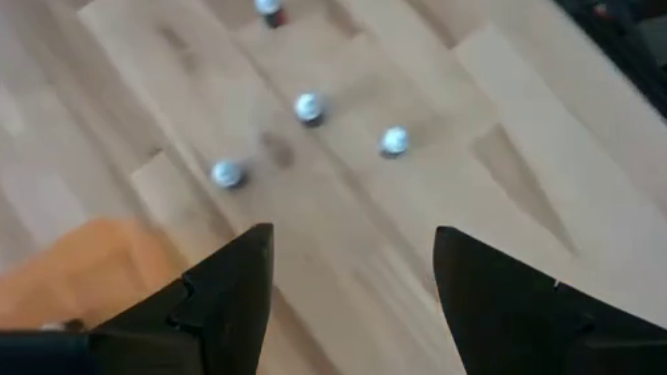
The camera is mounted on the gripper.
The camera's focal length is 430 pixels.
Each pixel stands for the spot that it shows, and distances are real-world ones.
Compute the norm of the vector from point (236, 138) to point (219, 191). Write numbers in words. two inches
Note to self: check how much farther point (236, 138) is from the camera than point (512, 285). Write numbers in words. ten inches
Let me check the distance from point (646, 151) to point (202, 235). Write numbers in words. fourteen inches
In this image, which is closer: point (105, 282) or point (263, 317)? point (263, 317)
